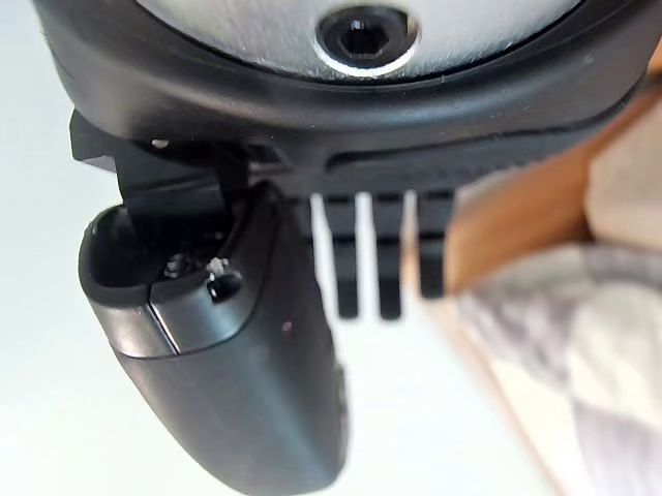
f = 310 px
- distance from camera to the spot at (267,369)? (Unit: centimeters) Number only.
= 6.4
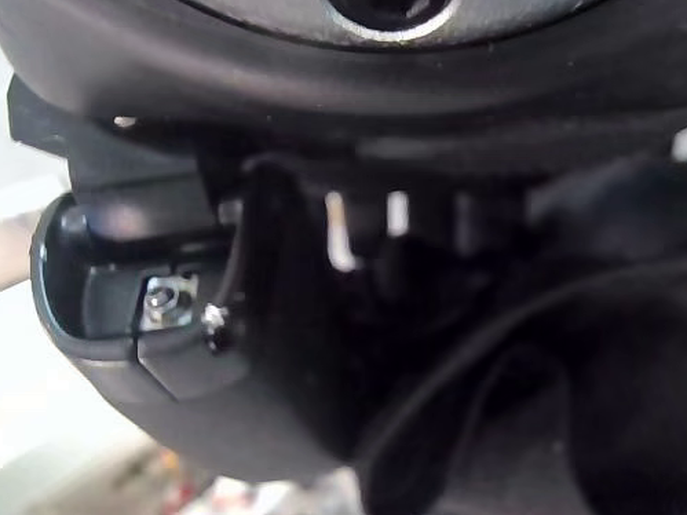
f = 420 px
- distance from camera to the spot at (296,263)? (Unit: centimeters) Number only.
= 6.9
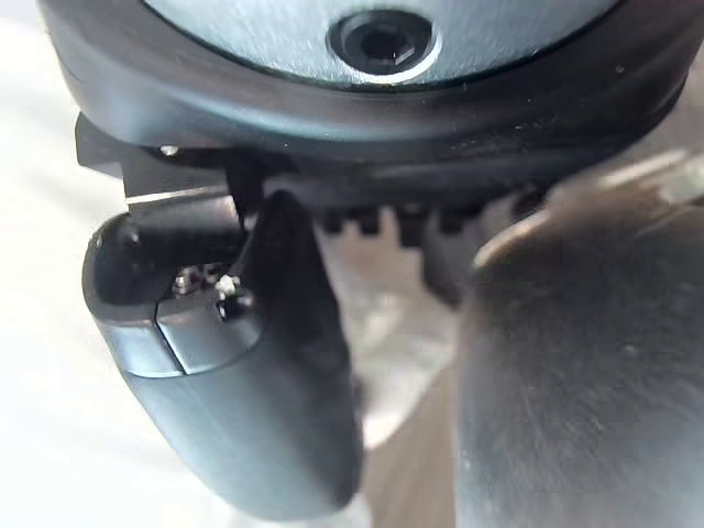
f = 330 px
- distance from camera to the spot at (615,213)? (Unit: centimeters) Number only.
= 7.3
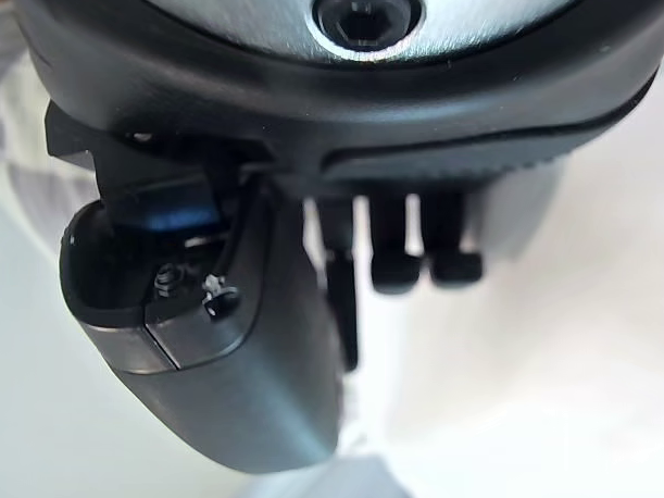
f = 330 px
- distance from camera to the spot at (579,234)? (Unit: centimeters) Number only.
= 10.7
